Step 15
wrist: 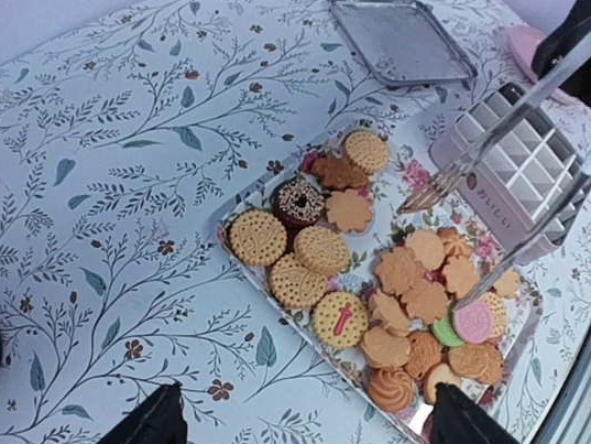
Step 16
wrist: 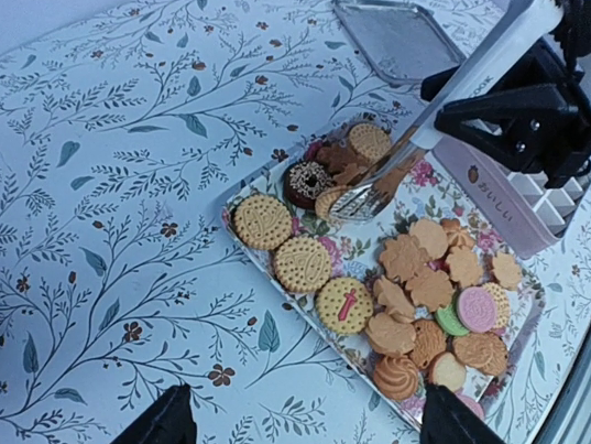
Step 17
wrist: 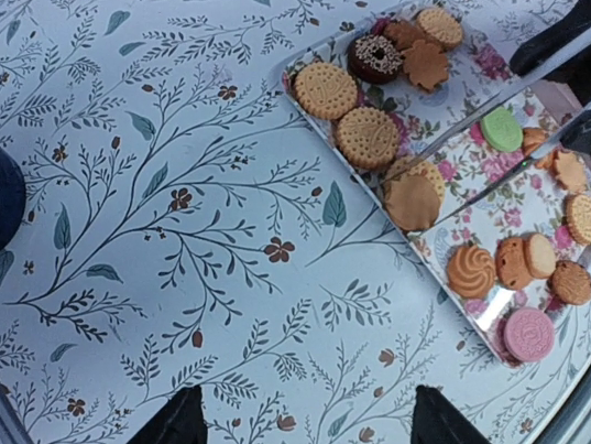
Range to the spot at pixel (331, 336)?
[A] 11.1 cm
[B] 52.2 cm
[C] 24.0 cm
C

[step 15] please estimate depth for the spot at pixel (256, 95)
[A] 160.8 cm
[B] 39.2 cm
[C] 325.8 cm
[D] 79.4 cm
B

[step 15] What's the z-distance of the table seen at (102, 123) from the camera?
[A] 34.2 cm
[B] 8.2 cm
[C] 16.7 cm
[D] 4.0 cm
A

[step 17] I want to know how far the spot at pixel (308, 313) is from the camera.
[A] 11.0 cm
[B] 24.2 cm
B

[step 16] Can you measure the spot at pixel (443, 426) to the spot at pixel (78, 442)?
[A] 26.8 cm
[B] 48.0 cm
A

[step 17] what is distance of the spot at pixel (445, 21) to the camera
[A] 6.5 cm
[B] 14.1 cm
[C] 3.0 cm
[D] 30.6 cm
D

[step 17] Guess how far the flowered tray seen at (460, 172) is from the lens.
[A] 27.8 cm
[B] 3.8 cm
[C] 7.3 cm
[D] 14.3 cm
A

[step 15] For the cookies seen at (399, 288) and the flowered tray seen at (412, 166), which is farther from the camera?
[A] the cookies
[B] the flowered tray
B

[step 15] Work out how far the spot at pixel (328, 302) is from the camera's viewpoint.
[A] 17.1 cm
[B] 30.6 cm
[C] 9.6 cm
B

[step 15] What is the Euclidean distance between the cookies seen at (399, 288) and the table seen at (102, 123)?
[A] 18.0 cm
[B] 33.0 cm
B

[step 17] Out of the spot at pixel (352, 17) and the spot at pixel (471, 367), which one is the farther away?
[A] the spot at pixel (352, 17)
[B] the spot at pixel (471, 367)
A

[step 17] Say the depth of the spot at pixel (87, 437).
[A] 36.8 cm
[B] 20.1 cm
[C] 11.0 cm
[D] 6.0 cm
B

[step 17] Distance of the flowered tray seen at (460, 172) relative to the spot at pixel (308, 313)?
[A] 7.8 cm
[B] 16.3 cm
B

